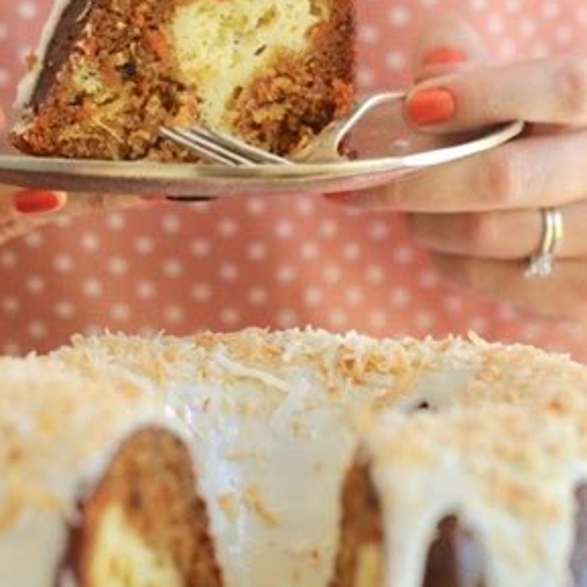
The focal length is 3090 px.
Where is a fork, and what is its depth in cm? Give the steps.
Position in the image: (261, 155)
Endpoints: (163, 137), (401, 100)
Apparent size = sqrt((401 - 163)^2 + (137 - 100)^2) = 241 px
True size: about 7.5 cm
Depth = focal length * true size / apparent size = 3090 * 7.5 / 241 = 96.2 cm
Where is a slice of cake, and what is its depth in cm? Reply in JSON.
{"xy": [198, 17], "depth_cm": 103.7}
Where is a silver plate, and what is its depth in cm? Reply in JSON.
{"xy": [145, 177], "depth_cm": 91.3}
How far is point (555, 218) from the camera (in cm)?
113.7
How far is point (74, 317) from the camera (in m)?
1.315
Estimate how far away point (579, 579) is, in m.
0.893
